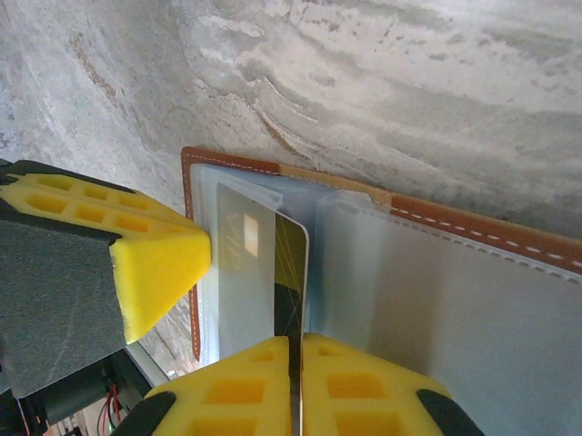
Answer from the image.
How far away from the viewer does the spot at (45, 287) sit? 94mm
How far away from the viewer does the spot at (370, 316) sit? 89mm
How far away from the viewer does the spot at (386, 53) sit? 77mm
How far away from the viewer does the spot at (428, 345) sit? 78mm
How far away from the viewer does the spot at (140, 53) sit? 160mm
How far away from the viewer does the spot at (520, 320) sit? 64mm
